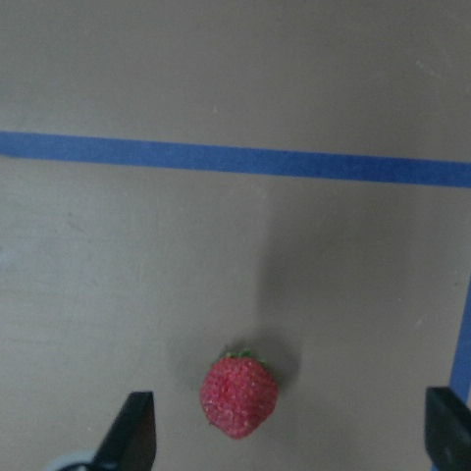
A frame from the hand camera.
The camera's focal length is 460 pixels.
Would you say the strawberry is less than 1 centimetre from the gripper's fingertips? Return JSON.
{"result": false}
